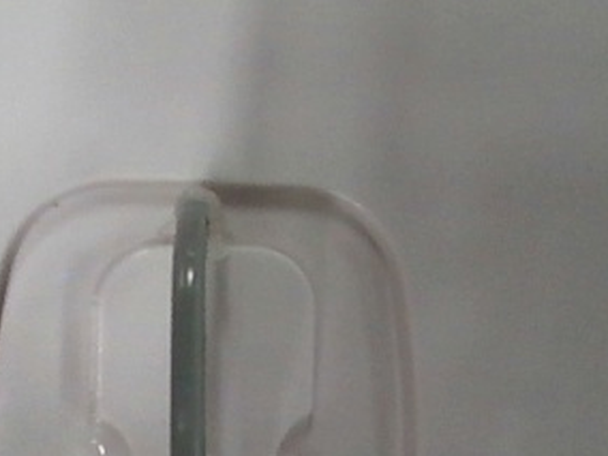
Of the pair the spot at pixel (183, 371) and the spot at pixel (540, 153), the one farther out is the spot at pixel (540, 153).
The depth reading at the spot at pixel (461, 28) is 234 millimeters.
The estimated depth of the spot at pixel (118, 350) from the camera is 212 millimeters.
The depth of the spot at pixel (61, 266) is 211 millimeters.
